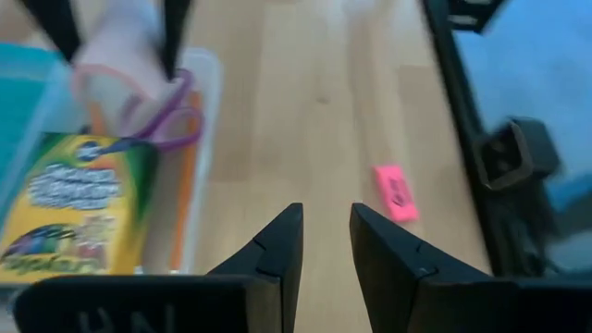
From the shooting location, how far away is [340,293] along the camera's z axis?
0.691ft

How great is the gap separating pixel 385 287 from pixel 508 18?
74.52 inches

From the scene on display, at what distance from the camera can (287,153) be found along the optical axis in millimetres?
259

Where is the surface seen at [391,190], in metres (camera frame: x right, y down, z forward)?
(0.075, 0.017, 0.241)

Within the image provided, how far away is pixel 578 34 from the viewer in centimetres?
143.2

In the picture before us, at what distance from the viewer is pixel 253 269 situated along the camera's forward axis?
62 mm

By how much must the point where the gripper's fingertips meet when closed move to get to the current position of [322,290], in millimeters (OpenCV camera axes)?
(7, 67, 101)

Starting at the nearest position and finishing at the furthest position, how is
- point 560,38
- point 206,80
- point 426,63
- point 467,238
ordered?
point 467,238, point 206,80, point 426,63, point 560,38

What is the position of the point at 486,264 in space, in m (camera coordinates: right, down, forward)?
(0.143, 0.072, 0.226)

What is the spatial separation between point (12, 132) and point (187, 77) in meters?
0.151

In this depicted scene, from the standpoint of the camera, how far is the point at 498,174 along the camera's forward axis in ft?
0.749

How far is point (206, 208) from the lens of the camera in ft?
0.766

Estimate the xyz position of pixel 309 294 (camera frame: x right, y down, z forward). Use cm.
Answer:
(0.8, 8.8, 20.9)

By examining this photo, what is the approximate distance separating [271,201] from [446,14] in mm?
311

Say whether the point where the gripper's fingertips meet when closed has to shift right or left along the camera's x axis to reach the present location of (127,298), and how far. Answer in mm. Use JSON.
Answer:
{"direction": "left", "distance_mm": 30}

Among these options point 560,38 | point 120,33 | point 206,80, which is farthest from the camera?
point 560,38

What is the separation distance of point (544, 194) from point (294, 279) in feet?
0.695

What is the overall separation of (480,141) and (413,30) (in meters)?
0.166

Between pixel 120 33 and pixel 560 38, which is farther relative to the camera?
pixel 560 38

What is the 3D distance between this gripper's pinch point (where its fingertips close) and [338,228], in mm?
127

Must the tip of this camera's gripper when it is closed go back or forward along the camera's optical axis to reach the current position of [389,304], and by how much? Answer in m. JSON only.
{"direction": "back", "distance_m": 0.039}

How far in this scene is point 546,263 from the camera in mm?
213

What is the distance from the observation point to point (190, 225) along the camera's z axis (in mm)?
224

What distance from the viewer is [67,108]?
0.248 metres

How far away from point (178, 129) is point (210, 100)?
0.039 m

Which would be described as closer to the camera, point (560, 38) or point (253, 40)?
point (253, 40)
